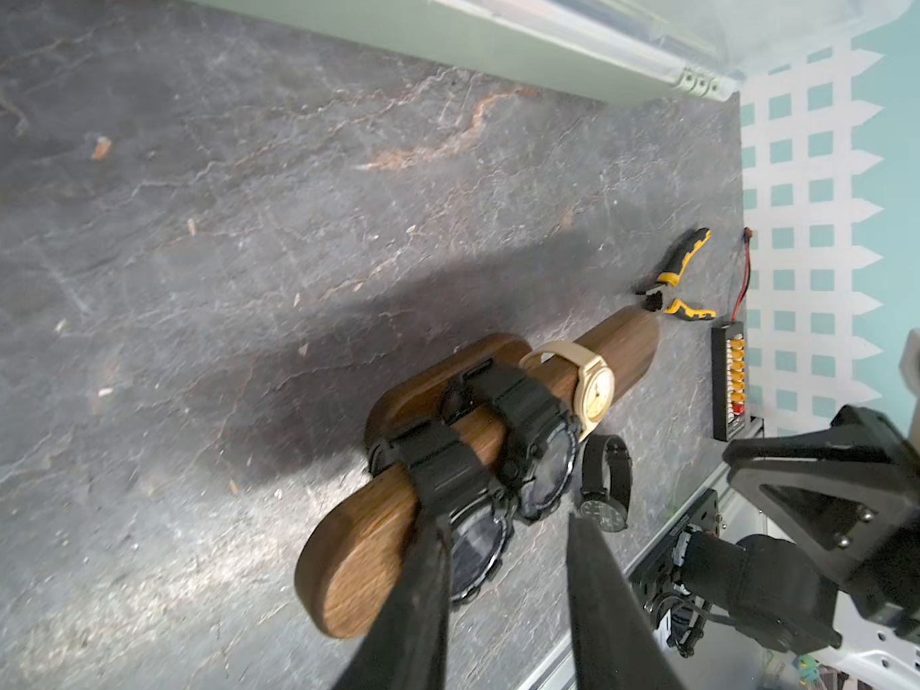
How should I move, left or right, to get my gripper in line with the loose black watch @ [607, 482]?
To bring the tool in line with the loose black watch @ [607, 482], nudge it right.
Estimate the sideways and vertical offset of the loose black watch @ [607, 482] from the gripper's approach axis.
To center the loose black watch @ [607, 482] on the tool axis, the gripper moves 8.8 cm to the right and 22.5 cm down.
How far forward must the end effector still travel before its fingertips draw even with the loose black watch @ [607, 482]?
Along where the gripper points, the separation between its tips and the loose black watch @ [607, 482] is 21.8 cm.
